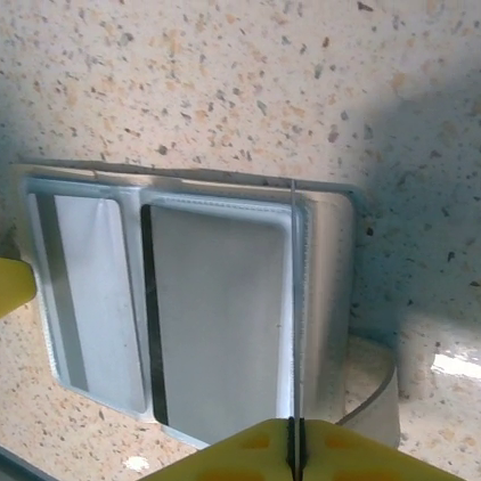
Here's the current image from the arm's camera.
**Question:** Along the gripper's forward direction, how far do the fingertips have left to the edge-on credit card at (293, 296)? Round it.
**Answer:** 4 centimetres along the approach axis.

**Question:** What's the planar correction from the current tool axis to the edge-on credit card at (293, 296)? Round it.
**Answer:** Needs 0 centimetres left and 1 centimetre up to point at the edge-on credit card at (293, 296).

